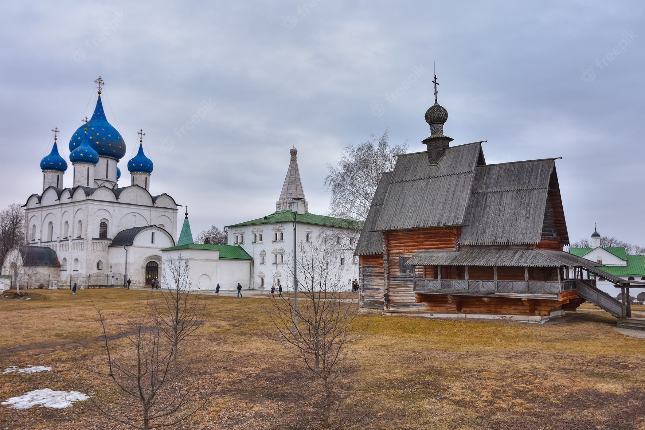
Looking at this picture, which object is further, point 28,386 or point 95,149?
point 95,149

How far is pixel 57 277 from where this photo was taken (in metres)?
46.9

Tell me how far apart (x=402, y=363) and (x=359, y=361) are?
3.56ft

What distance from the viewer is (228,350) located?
13.6m

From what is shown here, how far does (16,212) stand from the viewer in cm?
6650

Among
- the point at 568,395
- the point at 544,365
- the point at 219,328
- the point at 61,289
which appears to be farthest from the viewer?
the point at 61,289

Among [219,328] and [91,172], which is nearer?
[219,328]

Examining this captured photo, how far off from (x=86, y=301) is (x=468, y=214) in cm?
2536

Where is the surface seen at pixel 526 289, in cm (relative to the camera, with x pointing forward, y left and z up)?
(1823, -805, -296)

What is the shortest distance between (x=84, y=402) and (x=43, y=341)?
8.16 metres

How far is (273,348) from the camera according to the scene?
45.5 feet

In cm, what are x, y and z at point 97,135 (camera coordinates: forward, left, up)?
(5132, 2514, 886)

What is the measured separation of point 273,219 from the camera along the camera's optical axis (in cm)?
4445

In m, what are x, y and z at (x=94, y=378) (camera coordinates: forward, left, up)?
(10.43, 5.23, -3.75)

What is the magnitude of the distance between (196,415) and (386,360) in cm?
562

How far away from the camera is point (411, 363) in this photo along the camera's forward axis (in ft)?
38.1

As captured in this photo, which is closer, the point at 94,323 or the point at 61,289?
the point at 94,323

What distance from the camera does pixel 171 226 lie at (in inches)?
2159

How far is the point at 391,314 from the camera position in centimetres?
2229

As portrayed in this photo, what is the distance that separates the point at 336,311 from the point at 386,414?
15.1 m

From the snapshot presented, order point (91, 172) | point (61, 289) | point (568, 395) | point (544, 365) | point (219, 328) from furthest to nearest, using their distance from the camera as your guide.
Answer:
point (91, 172), point (61, 289), point (219, 328), point (544, 365), point (568, 395)

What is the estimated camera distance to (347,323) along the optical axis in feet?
56.9

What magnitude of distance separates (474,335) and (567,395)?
25.8 ft
